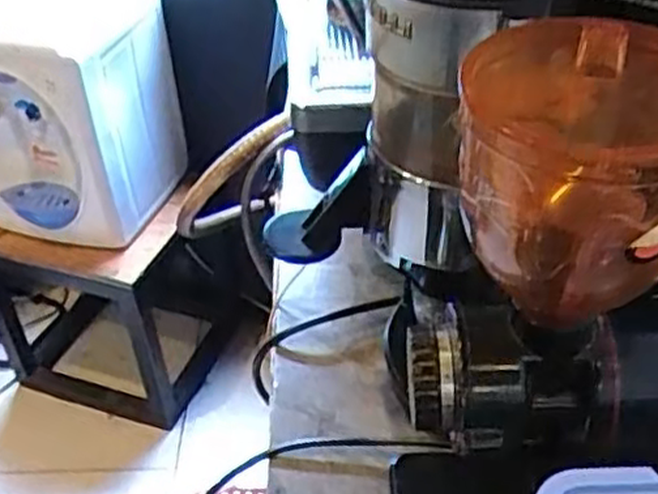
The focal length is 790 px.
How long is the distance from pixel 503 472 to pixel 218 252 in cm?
135.3

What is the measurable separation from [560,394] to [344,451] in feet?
0.75

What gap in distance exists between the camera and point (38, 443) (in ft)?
5.94

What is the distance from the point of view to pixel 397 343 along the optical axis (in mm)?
622

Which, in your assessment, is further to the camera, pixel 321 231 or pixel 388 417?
pixel 388 417

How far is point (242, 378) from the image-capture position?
71.87 inches

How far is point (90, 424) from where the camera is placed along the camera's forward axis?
1.79m

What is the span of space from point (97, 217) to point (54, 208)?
0.273 ft

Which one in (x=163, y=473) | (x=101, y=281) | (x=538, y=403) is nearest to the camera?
(x=538, y=403)

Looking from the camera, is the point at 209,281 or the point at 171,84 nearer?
the point at 171,84

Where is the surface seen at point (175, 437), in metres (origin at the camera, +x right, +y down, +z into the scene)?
(-0.334, 0.413, 1.727)

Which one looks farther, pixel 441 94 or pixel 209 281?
pixel 209 281

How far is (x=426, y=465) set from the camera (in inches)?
21.97

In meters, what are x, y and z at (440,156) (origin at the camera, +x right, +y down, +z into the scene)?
(0.062, -0.050, 0.436)

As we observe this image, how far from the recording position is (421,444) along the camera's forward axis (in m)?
0.57

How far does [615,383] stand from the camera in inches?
15.39

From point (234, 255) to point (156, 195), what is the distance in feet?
1.13

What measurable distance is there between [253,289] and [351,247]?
1.13 metres

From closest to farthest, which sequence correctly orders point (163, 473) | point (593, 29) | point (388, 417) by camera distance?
point (593, 29), point (388, 417), point (163, 473)

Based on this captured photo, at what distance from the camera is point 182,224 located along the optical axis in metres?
1.03

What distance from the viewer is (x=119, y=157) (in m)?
1.36

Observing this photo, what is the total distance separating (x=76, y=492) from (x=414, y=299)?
4.369 feet

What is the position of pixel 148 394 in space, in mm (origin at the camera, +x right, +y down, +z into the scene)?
(-388, 315, 1703)
